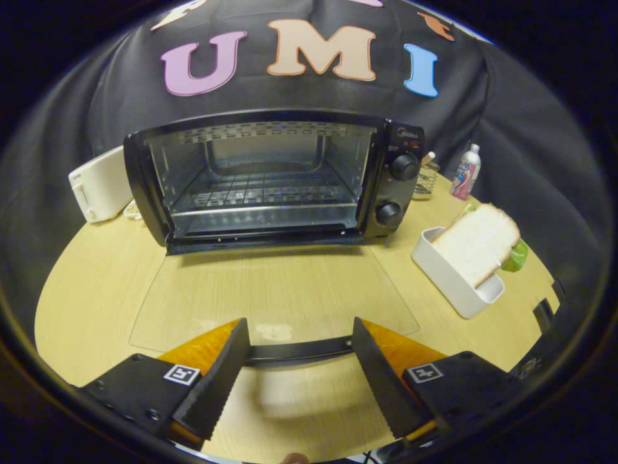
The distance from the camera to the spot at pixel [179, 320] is 15.9 cm.
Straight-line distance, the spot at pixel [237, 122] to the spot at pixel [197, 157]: 17.7 cm.
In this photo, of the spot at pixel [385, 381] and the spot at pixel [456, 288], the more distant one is the spot at pixel [456, 288].
